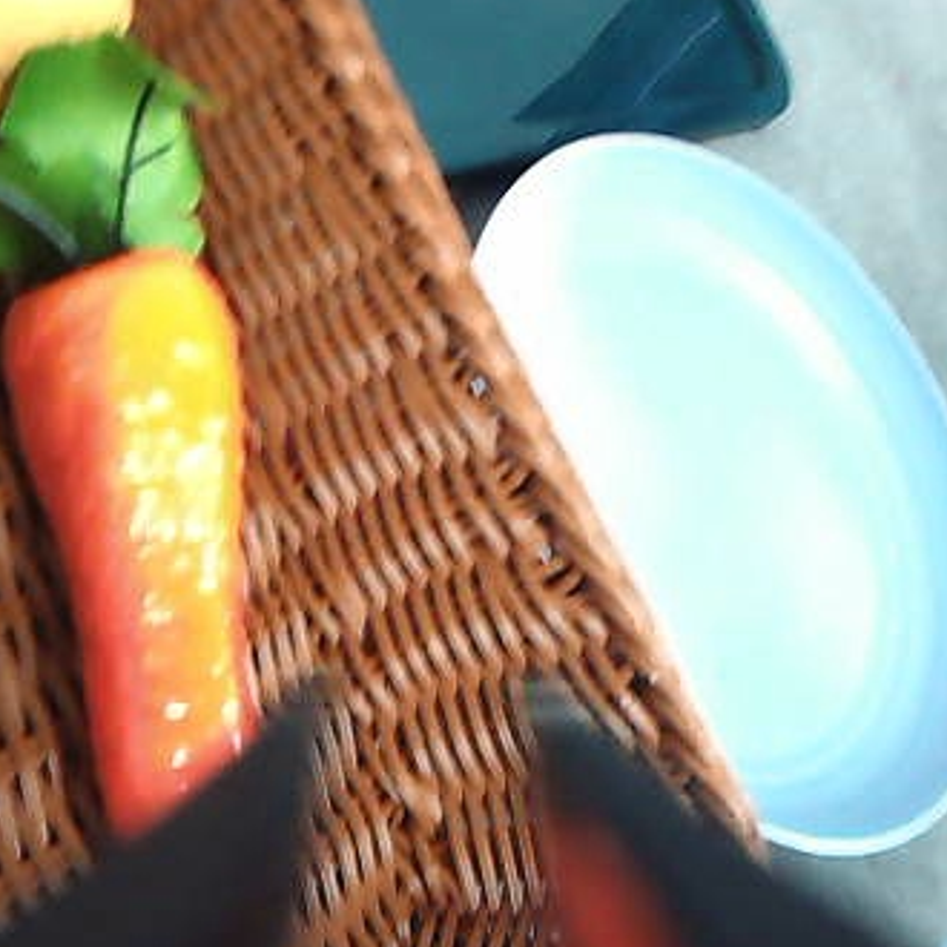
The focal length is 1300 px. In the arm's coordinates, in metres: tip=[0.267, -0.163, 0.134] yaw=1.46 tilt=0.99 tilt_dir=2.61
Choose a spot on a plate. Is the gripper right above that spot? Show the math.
Plate: pixel (753, 420)
Where the gripper would land: (52, 904)
Error right in the picture ≈ 0.190 m
Error up in the picture ≈ 0.155 m
Picture right, in the arm's axes = (cos(yaw), sin(yaw)) = (cos(1.46), sin(1.46)) = (0.111, 0.994)
Picture up, in the arm's axes = (-sin(yaw), cos(yaw)) = (-0.994, 0.111)
Move = error right × picture right + error up × picture up = 0.190 × (0.111, 0.994) + 0.155 × (-0.994, 0.111) = (-0.133, 0.206) m
Target = tip + move = (0.267, -0.163) + (-0.133, 0.206) = (0.134, 0.043) m
Length of the move = √((-0.133)² + 0.206²) = 0.245 m
Lined up (within 0.02 m)? 0.245 ≥ 0.02, so no
